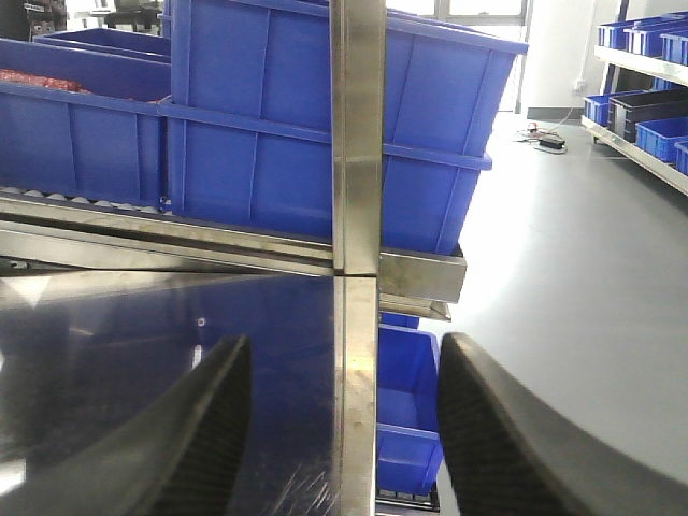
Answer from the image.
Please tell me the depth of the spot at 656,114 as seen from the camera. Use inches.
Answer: The camera is 137.4 inches from the spot at 656,114.
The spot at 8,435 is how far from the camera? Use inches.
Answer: Estimated at 18.1 inches.
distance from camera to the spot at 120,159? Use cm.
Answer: Maybe 82.2 centimeters.
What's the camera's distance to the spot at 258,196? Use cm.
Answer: That's 79.3 centimeters.
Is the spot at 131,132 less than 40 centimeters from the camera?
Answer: Nope.
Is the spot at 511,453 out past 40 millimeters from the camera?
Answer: Yep.
